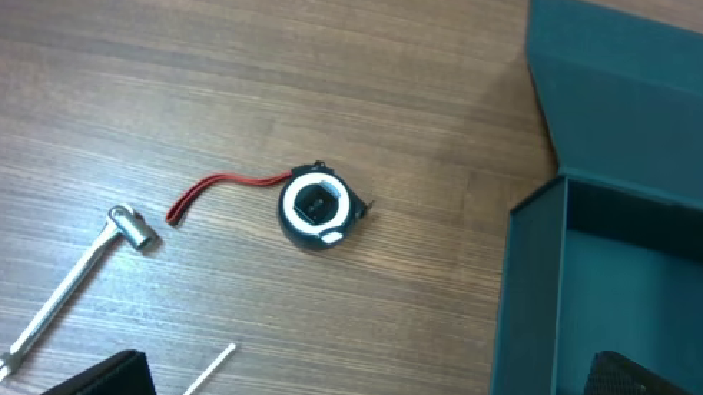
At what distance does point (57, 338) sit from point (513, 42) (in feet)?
1.425

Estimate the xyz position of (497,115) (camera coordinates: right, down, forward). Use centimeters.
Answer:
(12.7, -7.1, 40.0)

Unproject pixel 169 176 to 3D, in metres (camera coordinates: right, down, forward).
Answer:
(-0.136, -0.015, 0.354)

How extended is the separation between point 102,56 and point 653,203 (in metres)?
0.428

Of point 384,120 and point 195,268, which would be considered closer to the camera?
point 195,268

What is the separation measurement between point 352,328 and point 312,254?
61 mm

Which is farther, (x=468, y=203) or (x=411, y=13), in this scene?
(x=411, y=13)

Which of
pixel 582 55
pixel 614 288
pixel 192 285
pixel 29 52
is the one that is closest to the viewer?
pixel 192 285

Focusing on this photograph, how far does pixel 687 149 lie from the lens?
0.346m

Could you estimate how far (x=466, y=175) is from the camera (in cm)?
37.7

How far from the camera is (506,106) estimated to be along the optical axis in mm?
404

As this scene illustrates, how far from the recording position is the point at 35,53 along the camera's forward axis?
0.380m

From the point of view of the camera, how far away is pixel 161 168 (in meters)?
0.356

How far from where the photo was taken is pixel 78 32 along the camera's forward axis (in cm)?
39.1

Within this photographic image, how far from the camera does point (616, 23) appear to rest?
44.9 centimetres

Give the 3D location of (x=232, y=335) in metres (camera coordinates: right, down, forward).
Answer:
(-0.081, 0.095, 0.319)

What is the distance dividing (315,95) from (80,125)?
0.181m

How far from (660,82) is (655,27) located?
64mm

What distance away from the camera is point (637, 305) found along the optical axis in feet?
1.144

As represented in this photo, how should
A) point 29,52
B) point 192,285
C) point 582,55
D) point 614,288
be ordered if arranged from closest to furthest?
point 192,285, point 614,288, point 29,52, point 582,55

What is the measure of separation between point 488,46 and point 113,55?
0.322 m

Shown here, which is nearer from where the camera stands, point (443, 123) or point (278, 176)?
point (278, 176)

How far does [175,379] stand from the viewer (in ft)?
1.005
